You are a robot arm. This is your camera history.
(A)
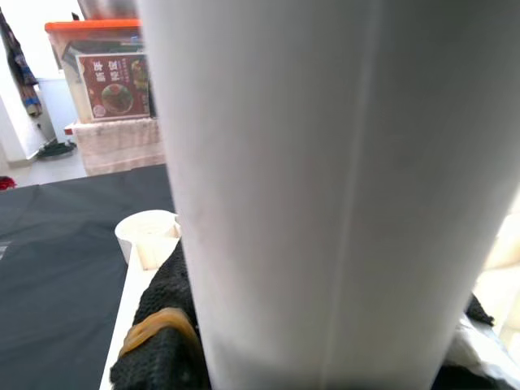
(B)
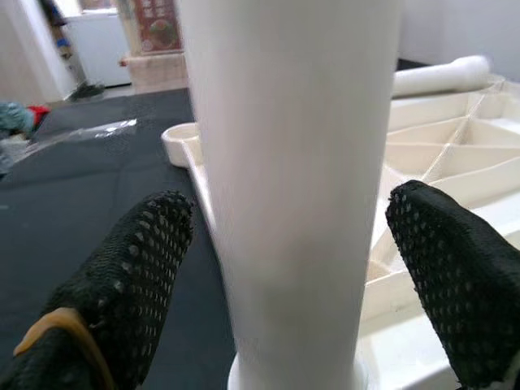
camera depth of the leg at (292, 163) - 6.9 centimeters.
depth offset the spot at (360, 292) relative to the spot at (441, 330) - 2.6 centimeters.
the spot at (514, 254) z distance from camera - 6.1 centimeters.
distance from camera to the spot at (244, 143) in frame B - 6.9 centimeters.
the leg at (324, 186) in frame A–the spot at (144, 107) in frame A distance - 108.9 centimeters.
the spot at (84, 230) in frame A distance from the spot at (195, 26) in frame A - 39.4 centimeters.
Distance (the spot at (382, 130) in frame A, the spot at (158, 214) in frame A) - 29.1 centimeters.
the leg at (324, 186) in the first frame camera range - 4.7 centimeters.
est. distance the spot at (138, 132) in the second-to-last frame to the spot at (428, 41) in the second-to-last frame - 107.8 centimeters.
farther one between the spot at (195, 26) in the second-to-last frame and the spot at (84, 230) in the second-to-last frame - The spot at (84, 230) in the second-to-last frame.
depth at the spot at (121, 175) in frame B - 40.5 centimeters.
